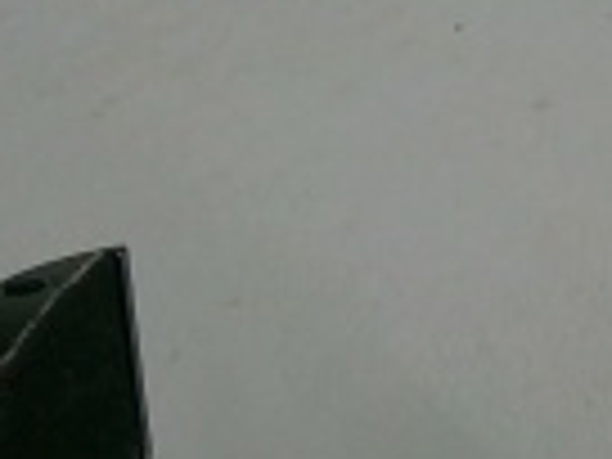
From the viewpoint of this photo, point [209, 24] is 9.1 inches away.
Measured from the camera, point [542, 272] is 6.9 inches away.
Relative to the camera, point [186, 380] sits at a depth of 6.6 inches.
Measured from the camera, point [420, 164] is 7.7 inches away.
